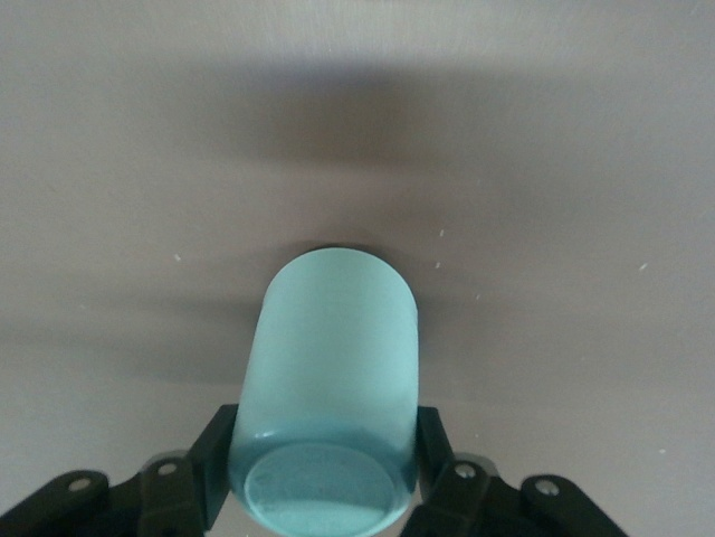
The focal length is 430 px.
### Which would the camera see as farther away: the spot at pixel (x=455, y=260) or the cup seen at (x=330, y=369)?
the spot at pixel (x=455, y=260)

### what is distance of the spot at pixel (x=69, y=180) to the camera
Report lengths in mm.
180 mm

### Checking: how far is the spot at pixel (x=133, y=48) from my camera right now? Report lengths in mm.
156 mm

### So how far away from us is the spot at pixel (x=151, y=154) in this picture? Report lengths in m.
0.174 m

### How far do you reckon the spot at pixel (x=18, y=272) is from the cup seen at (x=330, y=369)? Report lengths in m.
0.169 m

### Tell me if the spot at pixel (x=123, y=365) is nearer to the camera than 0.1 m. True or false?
false

